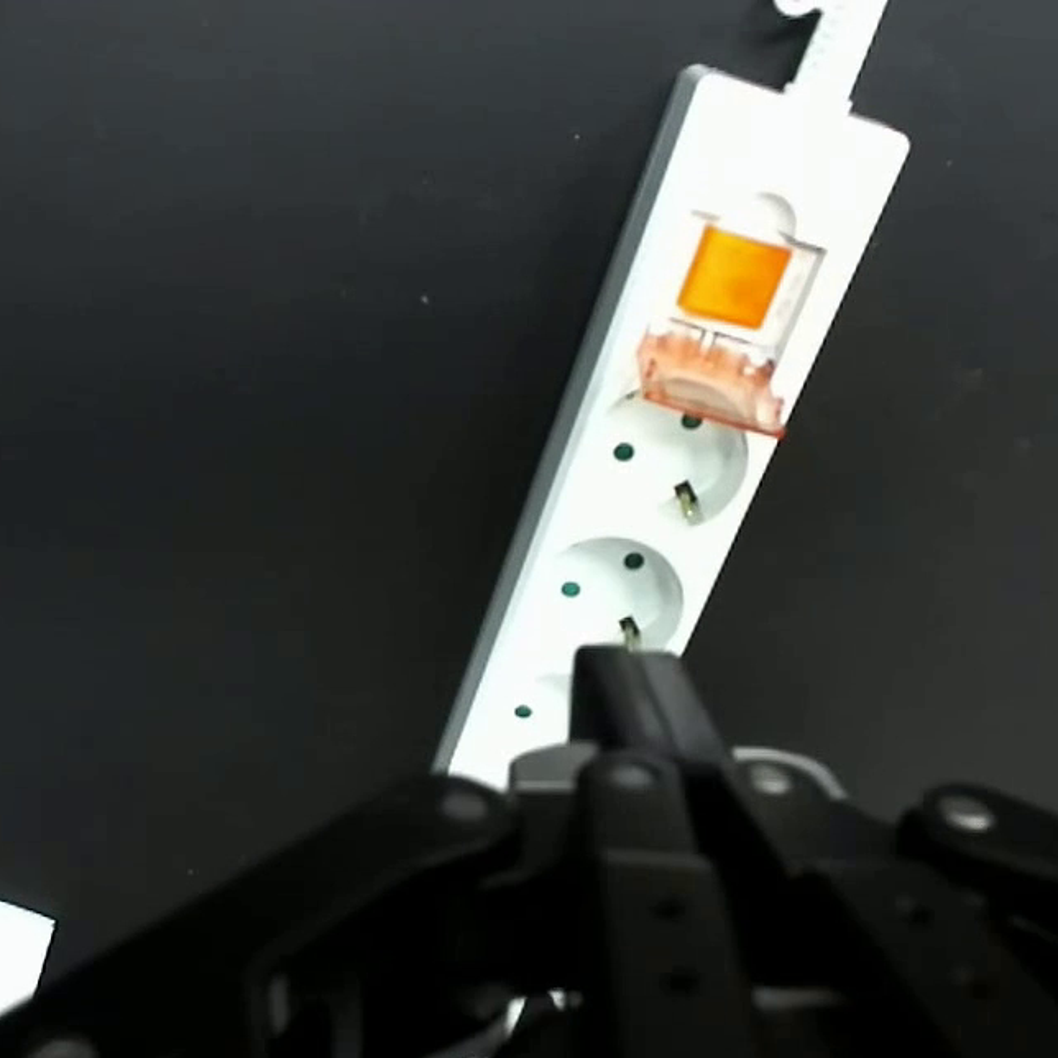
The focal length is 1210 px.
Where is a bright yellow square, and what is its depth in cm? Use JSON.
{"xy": [733, 276], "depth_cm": 28.1}
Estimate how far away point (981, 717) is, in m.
0.371
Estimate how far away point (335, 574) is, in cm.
36.5
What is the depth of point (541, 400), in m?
0.336
